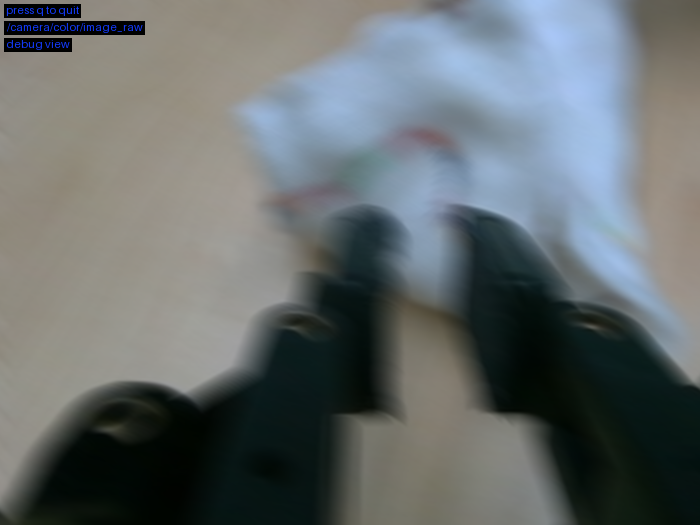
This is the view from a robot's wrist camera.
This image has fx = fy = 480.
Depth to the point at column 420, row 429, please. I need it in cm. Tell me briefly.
Roughly 14.0 cm from the viewpoint.

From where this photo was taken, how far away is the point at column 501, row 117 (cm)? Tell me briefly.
10.9 cm from the camera.

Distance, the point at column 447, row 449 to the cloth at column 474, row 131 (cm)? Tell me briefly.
Straight line: 8.9 cm.

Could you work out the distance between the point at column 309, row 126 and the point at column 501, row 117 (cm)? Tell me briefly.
4.8 cm

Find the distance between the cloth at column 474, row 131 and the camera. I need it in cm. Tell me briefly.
The cloth at column 474, row 131 sits about 11.3 cm away.

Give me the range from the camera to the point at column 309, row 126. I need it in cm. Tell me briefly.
I'd estimate 12.2 cm.

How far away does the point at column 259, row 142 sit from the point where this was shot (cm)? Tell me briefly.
12.9 cm or so.

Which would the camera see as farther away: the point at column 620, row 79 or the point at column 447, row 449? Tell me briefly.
the point at column 620, row 79

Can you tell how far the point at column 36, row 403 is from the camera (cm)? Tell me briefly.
16.2 cm or so.

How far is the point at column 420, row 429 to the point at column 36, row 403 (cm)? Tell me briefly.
Best guess: 12.4 cm.

